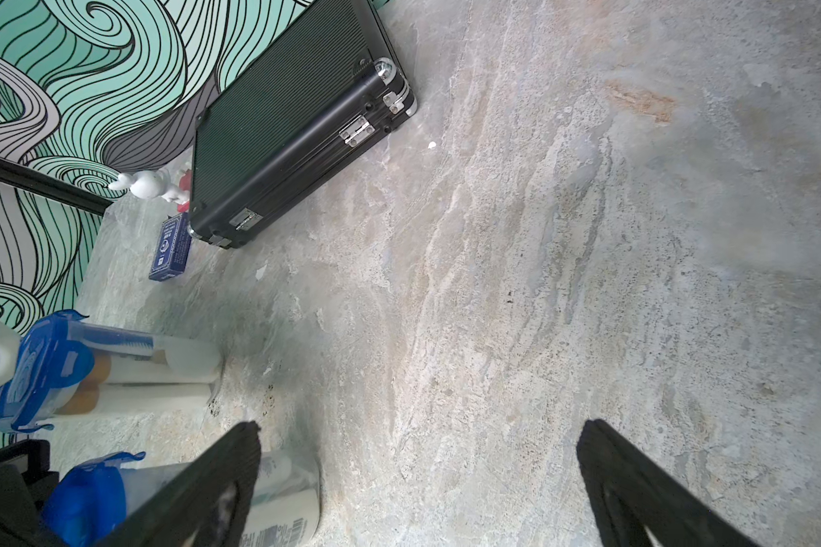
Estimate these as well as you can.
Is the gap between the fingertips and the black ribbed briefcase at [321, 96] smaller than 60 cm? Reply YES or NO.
YES.
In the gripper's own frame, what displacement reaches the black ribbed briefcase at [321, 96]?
Left: 9.6 cm, up: 7.1 cm, forward: 30.3 cm.
